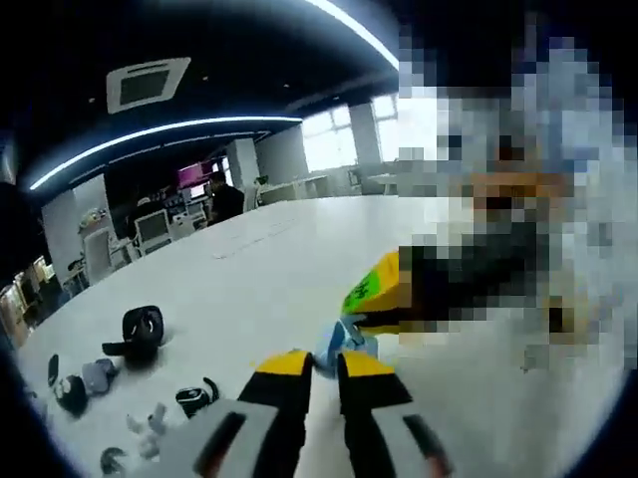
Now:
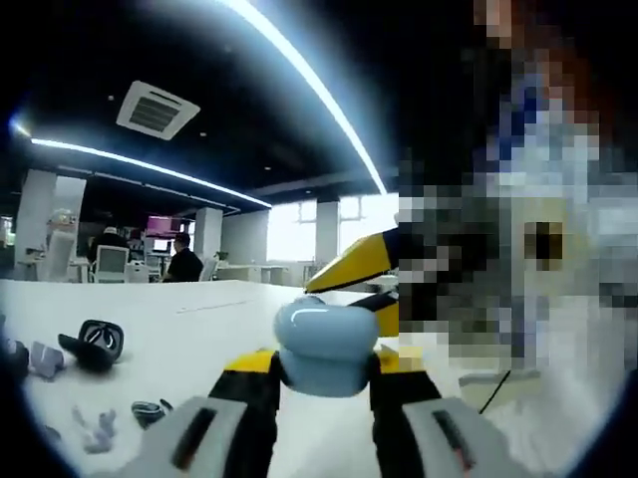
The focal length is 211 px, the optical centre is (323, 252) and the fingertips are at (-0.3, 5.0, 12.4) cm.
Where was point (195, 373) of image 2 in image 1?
[239, 333]
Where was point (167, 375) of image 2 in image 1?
[213, 343]
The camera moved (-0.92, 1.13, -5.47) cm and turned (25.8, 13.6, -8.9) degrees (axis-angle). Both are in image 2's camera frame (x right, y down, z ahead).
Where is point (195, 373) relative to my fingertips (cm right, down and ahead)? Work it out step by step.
Match in image 1: (239, 333)
Lens distortion: too large to triangulate
Estimated depth ≈ 18.6 cm
Right of the camera ≈ -15.2 cm
Down from the camera ≈ 14.5 cm
From the fingertips = (right, down, depth) − fingertips = (-15.2, 14.5, 18.6) − (-0.3, 5.0, 12.4) = (-14.9, 9.5, 6.2) cm
Would the fingertips close on that exact spot? no
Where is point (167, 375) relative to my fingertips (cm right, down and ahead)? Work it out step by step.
Match in image 1: (213, 343)
Lens distortion: too large to triangulate
Estimated depth ≈ 16.2 cm
Right of the camera ≈ -18.1 cm
Down from the camera ≈ 14.4 cm
From the fingertips = (right, down, depth) − fingertips = (-18.1, 14.4, 16.2) − (-0.3, 5.0, 12.4) = (-17.8, 9.4, 3.8) cm
Would the fingertips close on that exact spot? no
